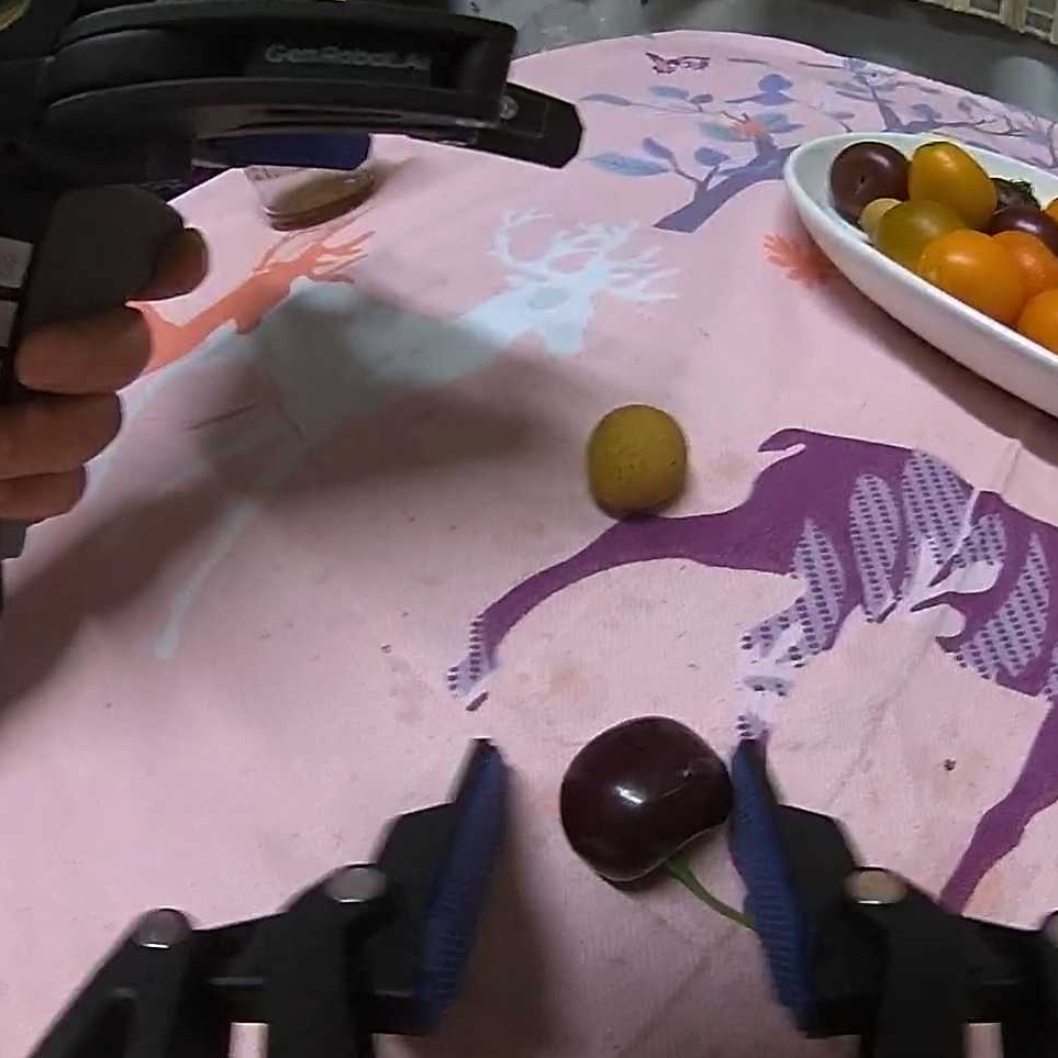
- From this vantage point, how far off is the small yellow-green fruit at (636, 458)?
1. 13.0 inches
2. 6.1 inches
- 2
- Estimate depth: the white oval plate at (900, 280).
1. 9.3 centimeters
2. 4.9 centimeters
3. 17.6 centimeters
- 3
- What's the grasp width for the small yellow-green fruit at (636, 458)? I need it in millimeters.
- 25 millimeters.
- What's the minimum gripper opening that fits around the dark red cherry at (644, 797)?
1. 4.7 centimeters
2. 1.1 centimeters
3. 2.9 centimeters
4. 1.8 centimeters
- 3
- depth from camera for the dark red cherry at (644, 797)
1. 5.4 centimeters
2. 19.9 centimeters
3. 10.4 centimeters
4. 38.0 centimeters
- 3
